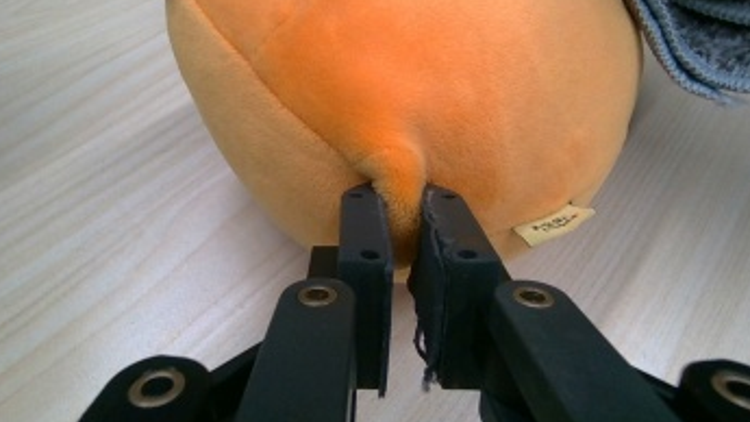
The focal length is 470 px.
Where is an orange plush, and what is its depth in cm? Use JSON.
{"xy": [405, 64], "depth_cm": 8.8}
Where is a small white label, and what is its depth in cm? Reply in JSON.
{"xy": [553, 227], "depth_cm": 10.4}
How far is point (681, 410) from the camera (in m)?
0.057
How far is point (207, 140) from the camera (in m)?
0.198
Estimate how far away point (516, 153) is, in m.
0.093
